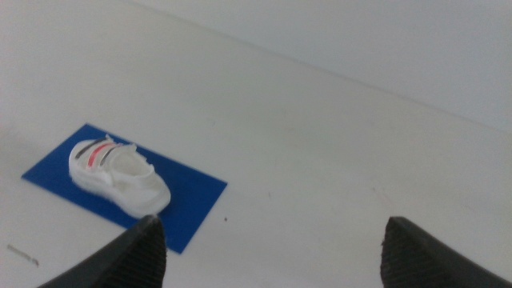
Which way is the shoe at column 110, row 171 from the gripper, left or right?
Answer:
Left.
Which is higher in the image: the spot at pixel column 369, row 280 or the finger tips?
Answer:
The finger tips.
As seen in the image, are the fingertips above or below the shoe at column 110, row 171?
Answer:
Below.
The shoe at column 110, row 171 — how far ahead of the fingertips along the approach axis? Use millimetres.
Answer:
220 mm.
